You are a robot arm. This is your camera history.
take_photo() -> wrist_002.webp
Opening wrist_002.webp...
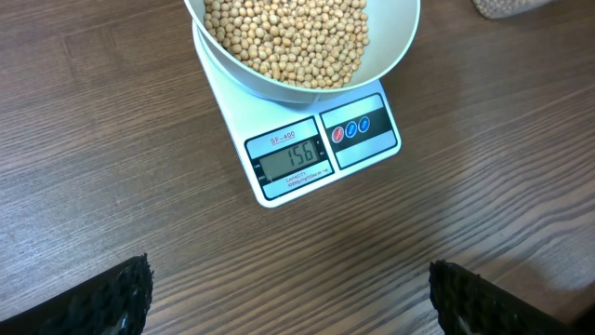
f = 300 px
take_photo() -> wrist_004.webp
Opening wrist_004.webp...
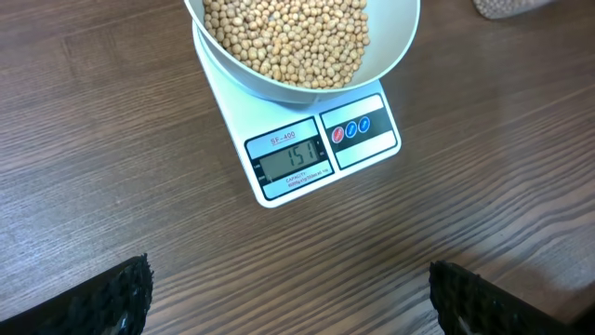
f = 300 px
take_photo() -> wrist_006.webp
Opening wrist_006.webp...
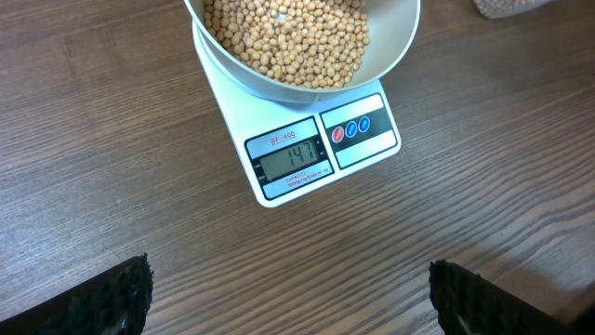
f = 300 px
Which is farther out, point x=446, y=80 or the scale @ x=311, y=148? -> point x=446, y=80
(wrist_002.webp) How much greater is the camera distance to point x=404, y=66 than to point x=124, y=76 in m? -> 0.07
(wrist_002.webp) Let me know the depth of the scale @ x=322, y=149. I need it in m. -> 0.27
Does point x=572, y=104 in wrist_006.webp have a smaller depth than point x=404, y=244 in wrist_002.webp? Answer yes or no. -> No
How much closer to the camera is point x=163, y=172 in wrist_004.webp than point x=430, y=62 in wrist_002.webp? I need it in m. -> 0.08
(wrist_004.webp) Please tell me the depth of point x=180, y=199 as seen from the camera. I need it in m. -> 0.25
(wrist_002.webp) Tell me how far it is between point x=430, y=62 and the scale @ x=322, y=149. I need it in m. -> 0.18
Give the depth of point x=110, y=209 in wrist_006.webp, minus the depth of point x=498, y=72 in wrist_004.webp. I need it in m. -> -0.12
